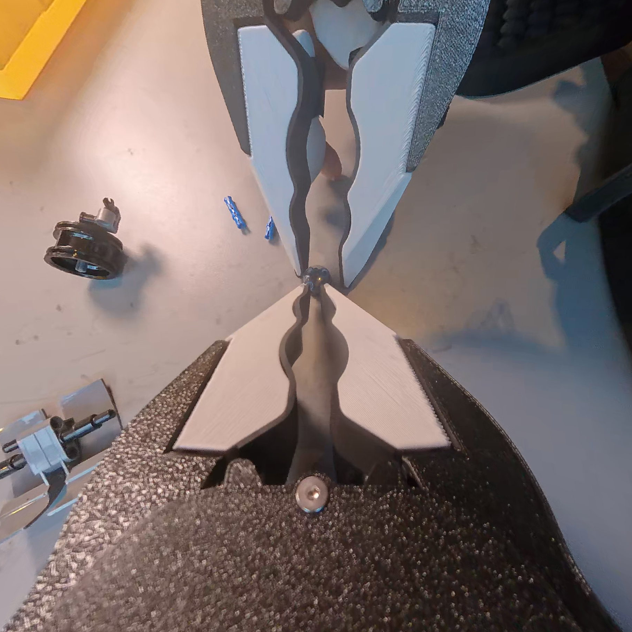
> Depth of the pale table located at column 149, row 134 from the viewer?
About 0.203 m.
> Determine the distance from the pale table located at column 149, row 134 to the surface at column 479, row 566.
About 0.274 m.
> how far away is the yellow bin located at column 19, row 30 from the camera in this shot
About 0.193 m.
